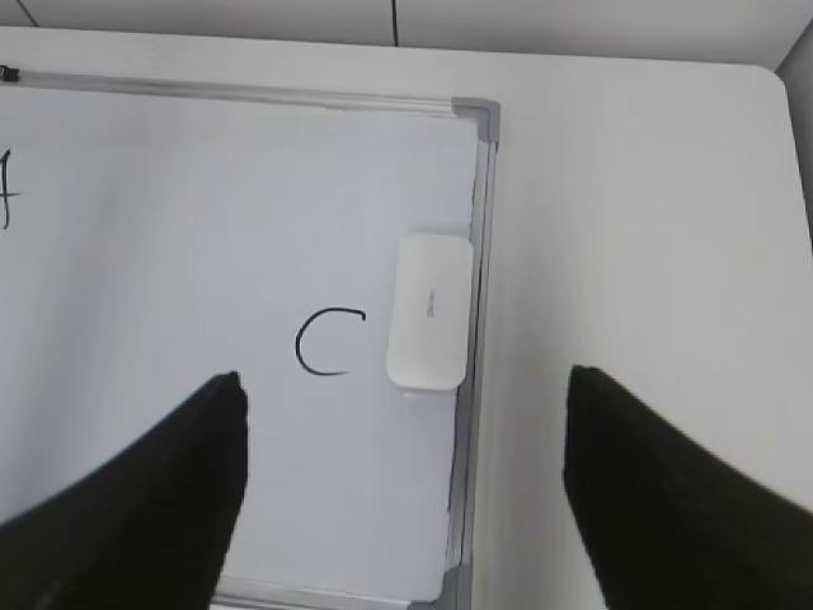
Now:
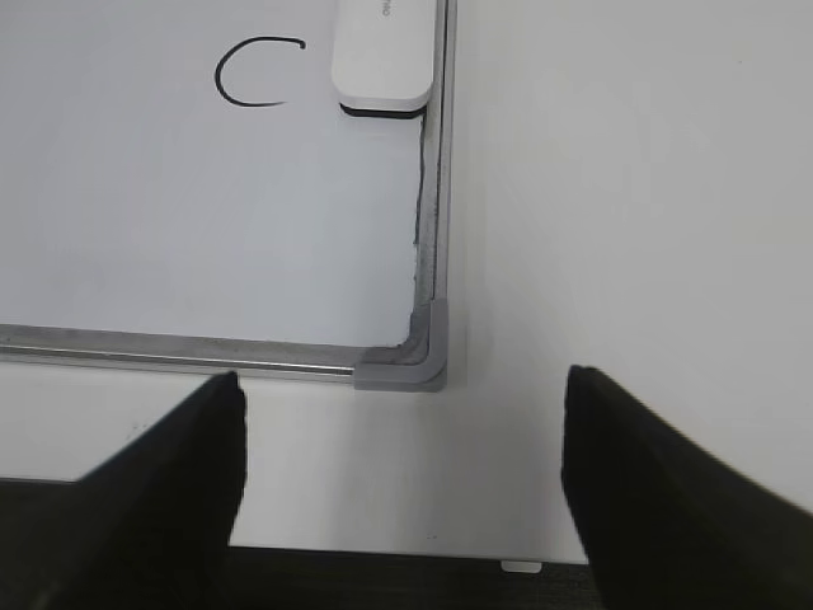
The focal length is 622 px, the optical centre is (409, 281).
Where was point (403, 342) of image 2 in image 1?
[437, 598]
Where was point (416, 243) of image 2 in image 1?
[448, 510]
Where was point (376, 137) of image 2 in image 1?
[420, 408]
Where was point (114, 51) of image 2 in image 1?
[220, 320]
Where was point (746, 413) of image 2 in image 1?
out of view
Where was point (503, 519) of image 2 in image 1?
out of view
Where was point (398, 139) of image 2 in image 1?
[437, 409]
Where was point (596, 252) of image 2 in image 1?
hidden
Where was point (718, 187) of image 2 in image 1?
hidden
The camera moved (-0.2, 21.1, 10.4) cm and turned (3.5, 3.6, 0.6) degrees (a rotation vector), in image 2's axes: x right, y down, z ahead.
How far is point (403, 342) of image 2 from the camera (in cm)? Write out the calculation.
Same point in image 1: (437, 598)
Lens distortion: small
With the camera's turn undone = (437, 598) rotated by (-3.5, -3.6, -0.6) degrees = (402, 647)
Parallax in y = 647 - 342 = 305 px
Pixels from centre = 647 - 281 = 366 px
Depth = (focal length · move down - pixels from centre · move ahead) / parallax = (622 · 21.1 - 366 · 10.4) / 305 = (13124.2 - 3806.4) / 305 = 9317.8 / 305 = 30.6 cm
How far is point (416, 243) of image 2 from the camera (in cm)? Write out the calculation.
Same point in image 1: (448, 510)
Lens distortion: small
With the camera's turn undone = (448, 510) rotated by (-3.5, -3.6, -0.6) degrees = (412, 553)
Parallax in y = 553 - 243 = 310 px
Pixels from centre = 553 - 281 = 272 px
Depth = (focal length · move down - pixels from centre · move ahead) / parallax = (622 · 21.1 - 272 · 10.4) / 310 = (13124.2 - 2828.8) / 310 = 10295.4 / 310 = 33.2 cm
